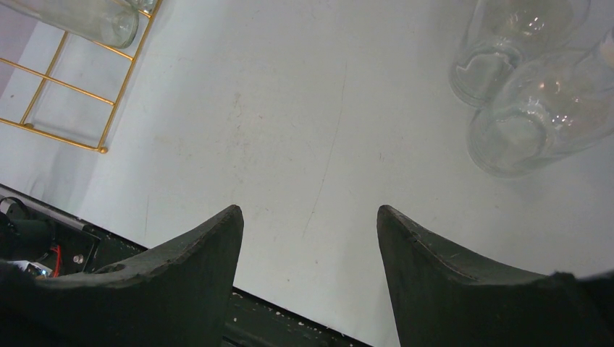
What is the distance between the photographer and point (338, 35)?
1.545 feet

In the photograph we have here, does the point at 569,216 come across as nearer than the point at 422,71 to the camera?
Yes

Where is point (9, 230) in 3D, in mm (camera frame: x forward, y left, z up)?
(425, 414, -78)

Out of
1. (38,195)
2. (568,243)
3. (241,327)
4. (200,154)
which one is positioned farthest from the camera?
(38,195)

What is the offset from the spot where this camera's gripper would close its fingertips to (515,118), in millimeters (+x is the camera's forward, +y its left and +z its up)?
(132, -188, 69)

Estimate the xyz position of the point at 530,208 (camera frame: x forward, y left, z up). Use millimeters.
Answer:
(368, -263, -41)

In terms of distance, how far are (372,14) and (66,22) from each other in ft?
1.503

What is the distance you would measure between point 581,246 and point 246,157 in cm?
43.2

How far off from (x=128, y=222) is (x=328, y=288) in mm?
329

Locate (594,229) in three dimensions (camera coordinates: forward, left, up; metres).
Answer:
(0.349, -0.323, -0.063)

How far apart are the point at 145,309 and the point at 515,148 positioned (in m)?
0.350

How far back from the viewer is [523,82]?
10.67 inches

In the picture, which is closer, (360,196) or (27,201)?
(360,196)

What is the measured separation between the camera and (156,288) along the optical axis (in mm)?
70

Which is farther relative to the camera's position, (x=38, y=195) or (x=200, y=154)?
(x=38, y=195)

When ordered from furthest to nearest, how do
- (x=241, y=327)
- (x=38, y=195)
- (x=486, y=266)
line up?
(x=38, y=195), (x=241, y=327), (x=486, y=266)

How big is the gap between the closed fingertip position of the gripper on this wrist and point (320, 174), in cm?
28.5

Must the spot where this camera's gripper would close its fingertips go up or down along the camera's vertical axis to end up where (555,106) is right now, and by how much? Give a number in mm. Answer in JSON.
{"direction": "up", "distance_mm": 73}

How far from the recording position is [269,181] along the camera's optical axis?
0.449 metres

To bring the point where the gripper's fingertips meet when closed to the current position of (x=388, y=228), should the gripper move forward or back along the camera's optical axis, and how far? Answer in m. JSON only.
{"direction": "back", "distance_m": 0.023}

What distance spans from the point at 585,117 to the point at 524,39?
0.096 meters

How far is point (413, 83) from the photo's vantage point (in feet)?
1.410

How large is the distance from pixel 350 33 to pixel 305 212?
0.902 feet

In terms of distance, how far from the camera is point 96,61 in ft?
1.870

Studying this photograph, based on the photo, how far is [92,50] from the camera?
0.578 metres

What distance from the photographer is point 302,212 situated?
42.9 cm

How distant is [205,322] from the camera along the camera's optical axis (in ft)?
0.329
